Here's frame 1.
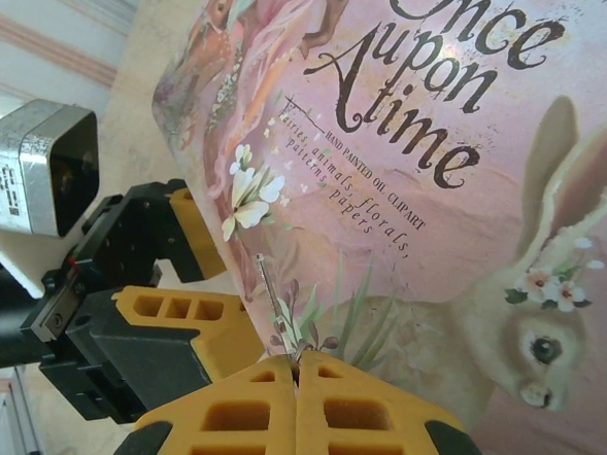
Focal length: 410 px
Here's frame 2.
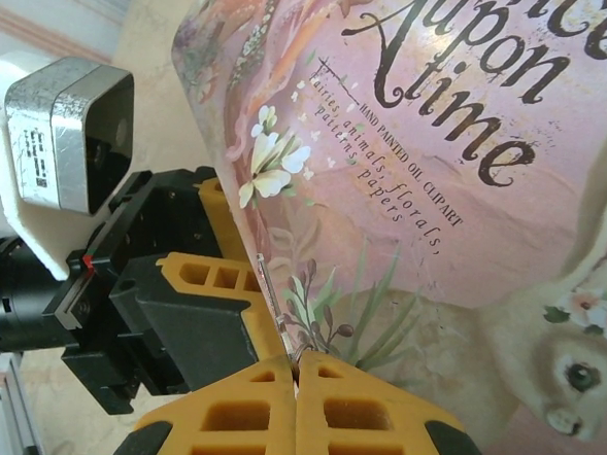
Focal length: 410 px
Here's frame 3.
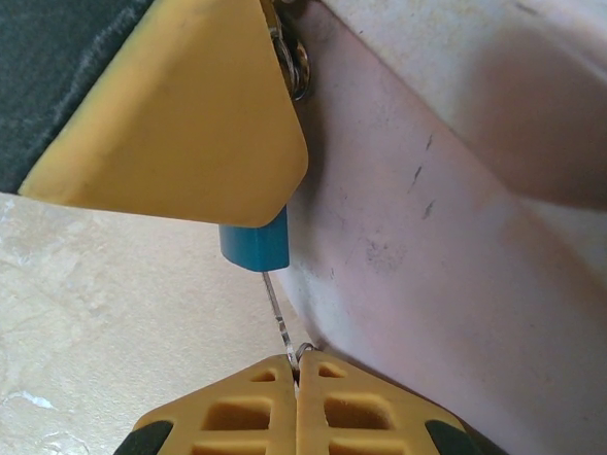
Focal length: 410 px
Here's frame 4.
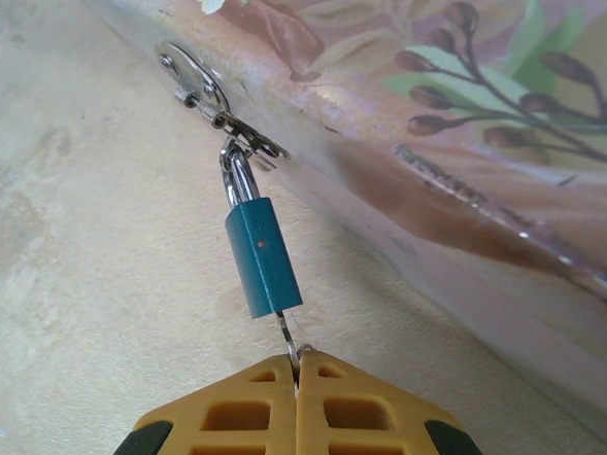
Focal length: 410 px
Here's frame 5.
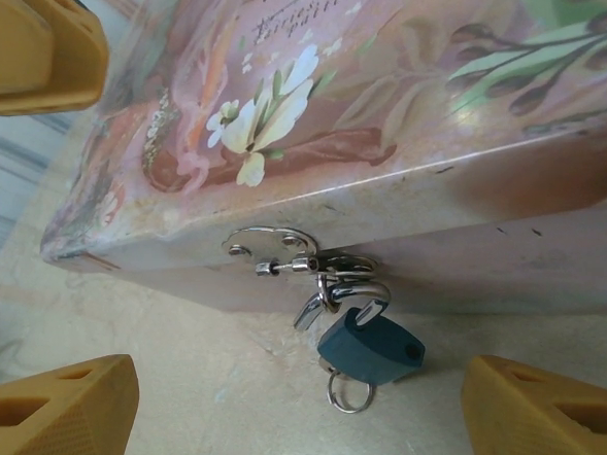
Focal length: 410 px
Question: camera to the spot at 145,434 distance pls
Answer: Maybe 20.5cm.

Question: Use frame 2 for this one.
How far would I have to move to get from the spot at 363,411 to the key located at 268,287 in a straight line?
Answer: About 5.5cm, straight-line.

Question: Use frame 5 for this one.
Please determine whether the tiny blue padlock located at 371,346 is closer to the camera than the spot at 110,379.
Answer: No

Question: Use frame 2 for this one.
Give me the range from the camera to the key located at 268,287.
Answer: That's 12.1cm.

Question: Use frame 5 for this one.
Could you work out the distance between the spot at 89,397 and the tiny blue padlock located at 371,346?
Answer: Roughly 6.7cm.

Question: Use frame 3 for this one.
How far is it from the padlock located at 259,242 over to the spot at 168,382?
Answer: Estimated: 11.7cm.

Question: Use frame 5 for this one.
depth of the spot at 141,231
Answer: Looks like 10.0cm.

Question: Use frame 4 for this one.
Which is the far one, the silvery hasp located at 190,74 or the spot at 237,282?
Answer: The spot at 237,282 is the more distant one.

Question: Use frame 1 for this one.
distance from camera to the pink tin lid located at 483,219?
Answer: The depth is 8.7cm.

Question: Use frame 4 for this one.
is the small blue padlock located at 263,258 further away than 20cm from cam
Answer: No

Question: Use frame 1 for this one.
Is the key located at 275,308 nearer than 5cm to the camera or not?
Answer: No

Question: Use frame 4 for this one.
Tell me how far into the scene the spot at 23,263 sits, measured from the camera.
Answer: Somewhere near 19.0cm.

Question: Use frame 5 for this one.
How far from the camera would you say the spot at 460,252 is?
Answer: It's 7.9cm away.

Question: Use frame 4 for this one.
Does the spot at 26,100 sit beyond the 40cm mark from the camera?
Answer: No

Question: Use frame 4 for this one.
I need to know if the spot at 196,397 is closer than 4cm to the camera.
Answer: No

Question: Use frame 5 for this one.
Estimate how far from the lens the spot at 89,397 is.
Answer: Its depth is about 7.5cm.

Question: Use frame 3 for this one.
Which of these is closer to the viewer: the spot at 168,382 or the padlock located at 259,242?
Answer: The padlock located at 259,242 is closer.

